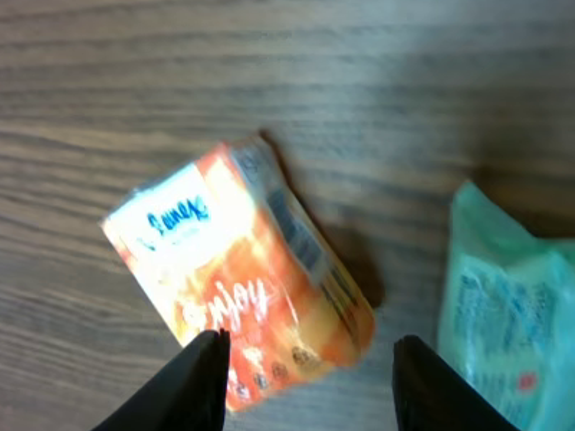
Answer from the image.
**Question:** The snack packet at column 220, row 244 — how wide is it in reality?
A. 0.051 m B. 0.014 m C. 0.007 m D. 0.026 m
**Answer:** A

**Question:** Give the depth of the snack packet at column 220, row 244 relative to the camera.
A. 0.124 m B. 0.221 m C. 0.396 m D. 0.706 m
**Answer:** A

